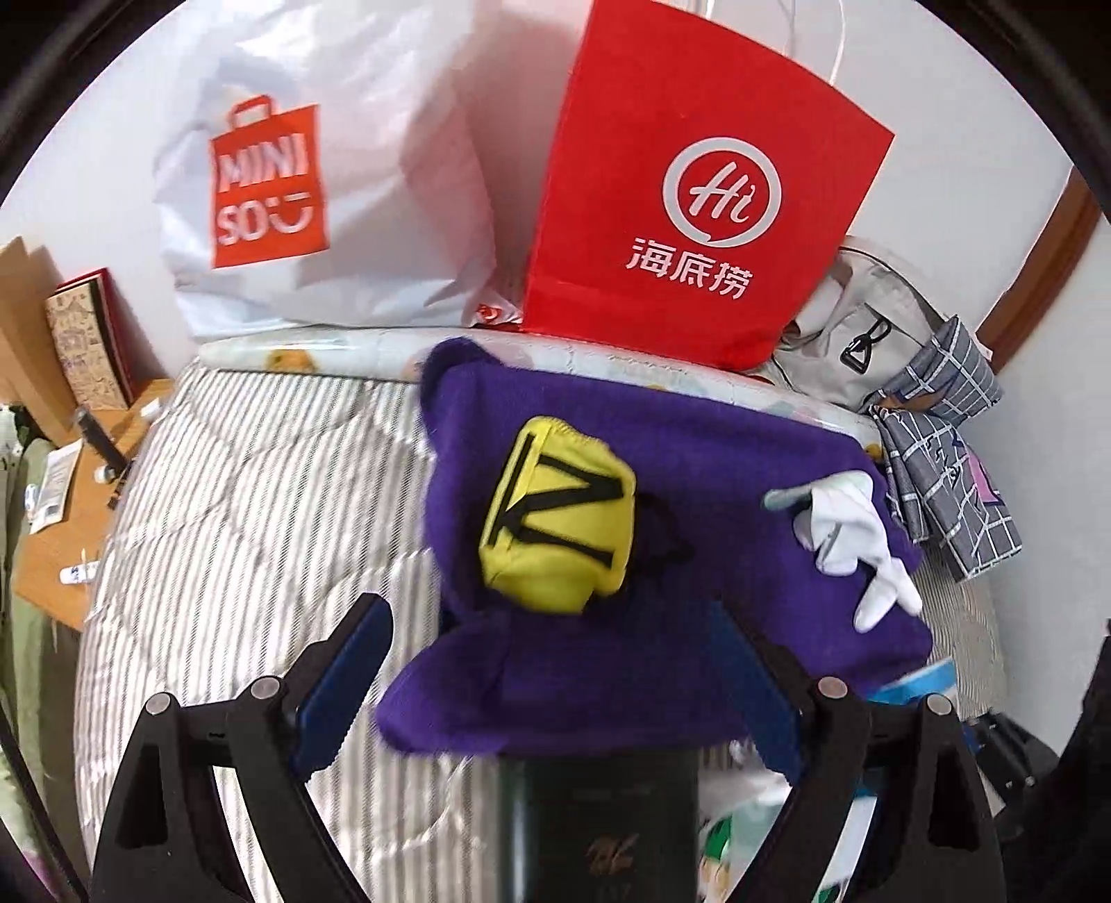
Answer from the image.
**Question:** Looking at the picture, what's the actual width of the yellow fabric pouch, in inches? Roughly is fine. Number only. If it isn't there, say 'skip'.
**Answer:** 3

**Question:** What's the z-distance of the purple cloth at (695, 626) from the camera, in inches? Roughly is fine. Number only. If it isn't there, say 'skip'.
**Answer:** 9

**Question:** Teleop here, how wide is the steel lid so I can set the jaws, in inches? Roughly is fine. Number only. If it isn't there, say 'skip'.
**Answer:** skip

